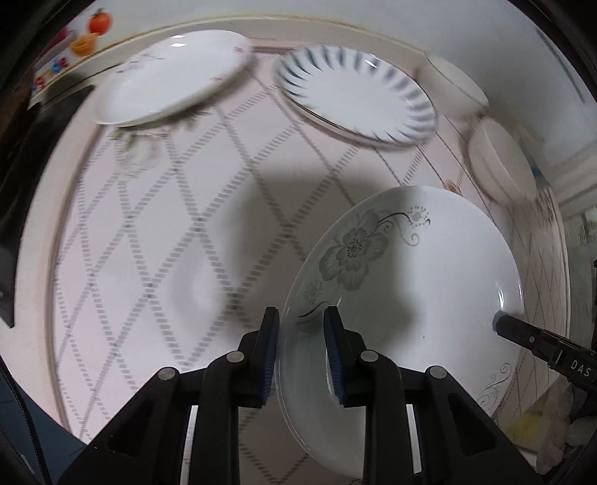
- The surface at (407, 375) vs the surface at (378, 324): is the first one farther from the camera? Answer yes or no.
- No
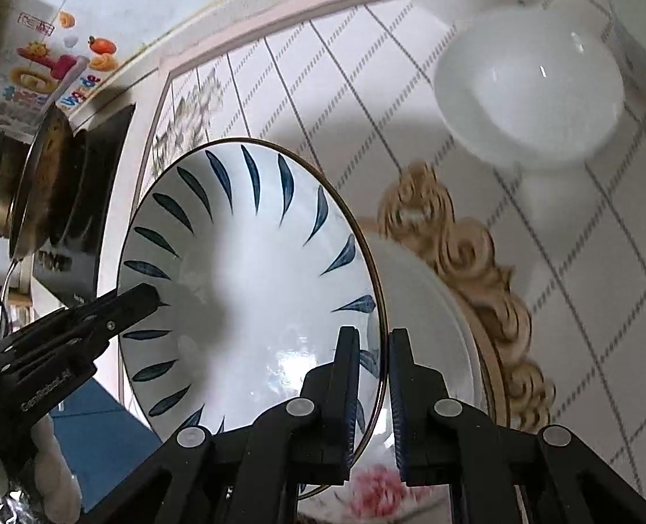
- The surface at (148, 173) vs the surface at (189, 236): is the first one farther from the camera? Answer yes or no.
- Yes
